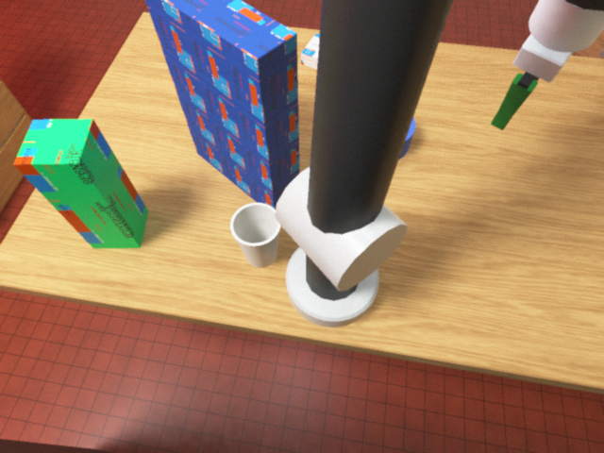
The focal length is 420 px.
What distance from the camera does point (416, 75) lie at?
0.860 feet

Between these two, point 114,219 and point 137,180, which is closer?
point 114,219

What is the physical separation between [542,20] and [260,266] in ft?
1.49

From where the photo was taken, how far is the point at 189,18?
45.6 centimetres

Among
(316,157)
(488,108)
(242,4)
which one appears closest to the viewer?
(316,157)

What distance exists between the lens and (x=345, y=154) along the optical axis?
31.7 centimetres

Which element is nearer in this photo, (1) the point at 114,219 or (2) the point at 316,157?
(2) the point at 316,157

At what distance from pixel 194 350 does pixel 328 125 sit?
3.333ft

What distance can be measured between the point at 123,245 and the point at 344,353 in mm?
733

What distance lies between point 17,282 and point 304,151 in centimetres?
49.8

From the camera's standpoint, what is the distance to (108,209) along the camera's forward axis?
0.55 meters

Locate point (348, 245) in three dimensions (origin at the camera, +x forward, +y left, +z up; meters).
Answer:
(0.406, -0.046, -0.019)

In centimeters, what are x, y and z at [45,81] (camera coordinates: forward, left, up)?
(174.2, 107.5, 60.8)

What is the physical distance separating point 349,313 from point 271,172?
0.22 meters

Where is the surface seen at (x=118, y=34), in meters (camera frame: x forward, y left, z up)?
(1.900, 0.840, 0.878)

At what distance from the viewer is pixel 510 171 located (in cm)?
72.0

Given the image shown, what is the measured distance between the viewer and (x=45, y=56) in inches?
71.88

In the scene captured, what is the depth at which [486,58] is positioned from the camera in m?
0.87

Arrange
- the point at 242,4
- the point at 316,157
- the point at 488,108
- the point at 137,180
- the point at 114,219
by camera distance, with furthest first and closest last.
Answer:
the point at 488,108
the point at 137,180
the point at 114,219
the point at 242,4
the point at 316,157

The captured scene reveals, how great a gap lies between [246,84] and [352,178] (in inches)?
7.86

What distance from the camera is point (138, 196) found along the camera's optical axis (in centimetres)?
64.0

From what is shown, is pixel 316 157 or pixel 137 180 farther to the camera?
pixel 137 180

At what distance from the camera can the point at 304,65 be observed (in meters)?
0.86
